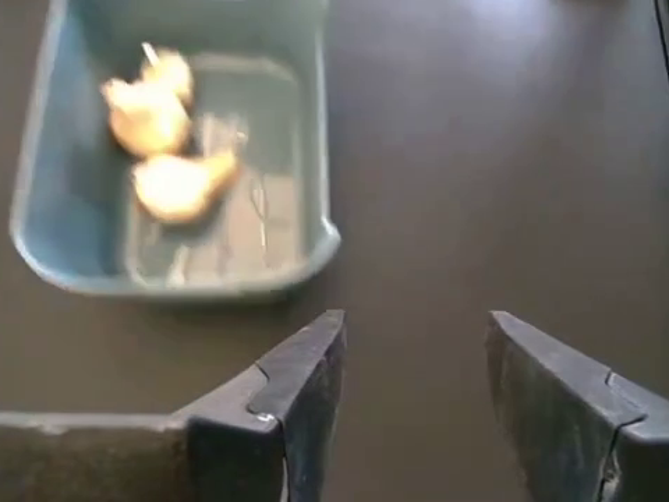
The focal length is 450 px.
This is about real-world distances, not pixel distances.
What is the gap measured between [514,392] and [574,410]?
18 mm

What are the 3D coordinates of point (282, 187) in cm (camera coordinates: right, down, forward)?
(-3.5, -4.3, 30.7)

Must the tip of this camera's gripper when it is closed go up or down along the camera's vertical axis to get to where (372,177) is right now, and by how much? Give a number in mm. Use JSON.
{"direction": "up", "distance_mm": 72}

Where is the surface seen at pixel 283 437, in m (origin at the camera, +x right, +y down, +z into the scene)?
(-0.007, 0.025, 0.061)

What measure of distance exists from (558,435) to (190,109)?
31.4cm

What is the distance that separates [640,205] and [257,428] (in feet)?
1.248

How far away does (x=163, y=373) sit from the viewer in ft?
0.880

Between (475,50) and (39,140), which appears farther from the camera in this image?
(475,50)

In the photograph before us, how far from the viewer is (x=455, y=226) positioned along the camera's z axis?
0.316 m

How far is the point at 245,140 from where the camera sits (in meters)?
0.317

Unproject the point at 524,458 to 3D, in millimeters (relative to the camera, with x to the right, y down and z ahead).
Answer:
(32, 35, 74)

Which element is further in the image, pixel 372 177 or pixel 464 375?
pixel 372 177

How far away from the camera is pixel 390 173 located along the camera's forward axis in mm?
324

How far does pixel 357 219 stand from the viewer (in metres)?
0.310

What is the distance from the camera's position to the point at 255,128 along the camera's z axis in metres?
0.320

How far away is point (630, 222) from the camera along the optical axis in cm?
33.2

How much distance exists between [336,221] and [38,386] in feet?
0.652

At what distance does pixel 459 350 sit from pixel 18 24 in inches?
14.97

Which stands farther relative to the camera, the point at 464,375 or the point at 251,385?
the point at 464,375

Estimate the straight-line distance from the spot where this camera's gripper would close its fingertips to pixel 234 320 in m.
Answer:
0.191

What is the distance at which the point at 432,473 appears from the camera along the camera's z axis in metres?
0.265

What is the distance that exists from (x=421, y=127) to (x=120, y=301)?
0.238 meters

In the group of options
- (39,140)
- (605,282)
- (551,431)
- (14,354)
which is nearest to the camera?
(551,431)

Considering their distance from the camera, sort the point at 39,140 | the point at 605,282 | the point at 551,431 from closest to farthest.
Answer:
the point at 551,431 → the point at 39,140 → the point at 605,282

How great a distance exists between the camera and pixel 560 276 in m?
0.312

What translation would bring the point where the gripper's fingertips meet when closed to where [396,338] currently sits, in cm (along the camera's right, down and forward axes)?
(2.3, 3.6, 17.9)

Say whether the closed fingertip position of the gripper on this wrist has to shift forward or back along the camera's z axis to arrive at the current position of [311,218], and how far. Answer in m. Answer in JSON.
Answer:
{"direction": "forward", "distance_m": 0.177}
